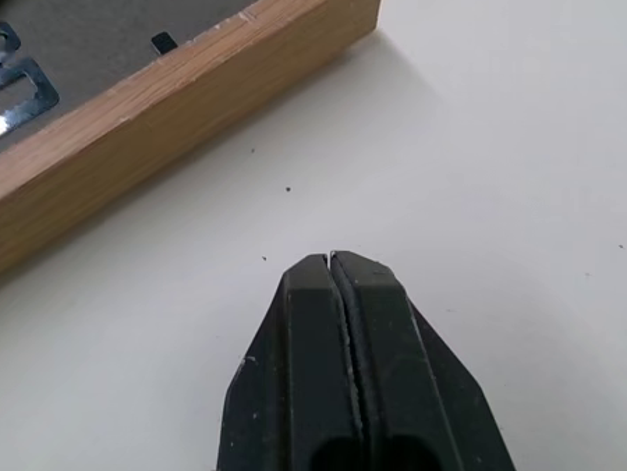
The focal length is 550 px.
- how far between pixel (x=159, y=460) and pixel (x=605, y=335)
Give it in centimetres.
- 8.6 centimetres
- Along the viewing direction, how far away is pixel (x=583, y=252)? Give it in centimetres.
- 11.3 centimetres
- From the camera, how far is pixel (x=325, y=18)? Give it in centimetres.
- 12.0 centimetres
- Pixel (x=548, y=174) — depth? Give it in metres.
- 0.119 metres
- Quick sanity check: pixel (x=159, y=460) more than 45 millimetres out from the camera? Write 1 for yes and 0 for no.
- 1
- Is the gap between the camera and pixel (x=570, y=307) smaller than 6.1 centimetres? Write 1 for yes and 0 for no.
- 0
